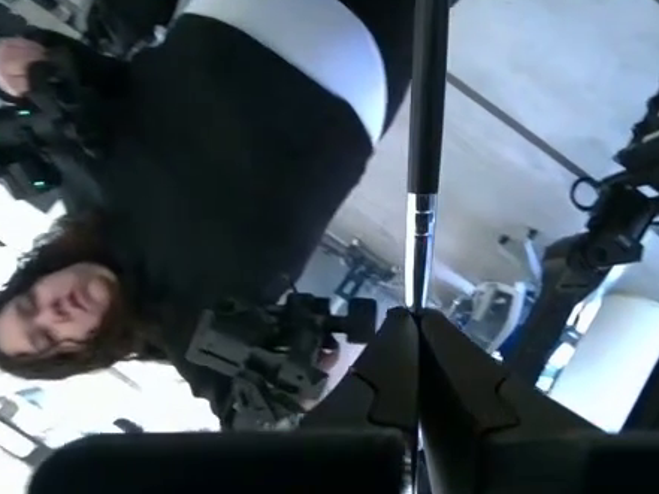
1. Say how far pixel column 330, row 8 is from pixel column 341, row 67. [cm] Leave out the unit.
7.3
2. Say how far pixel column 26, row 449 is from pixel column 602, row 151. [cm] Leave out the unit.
394.5
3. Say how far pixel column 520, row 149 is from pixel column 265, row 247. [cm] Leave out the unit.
196.4
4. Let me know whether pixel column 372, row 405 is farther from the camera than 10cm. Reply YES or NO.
NO
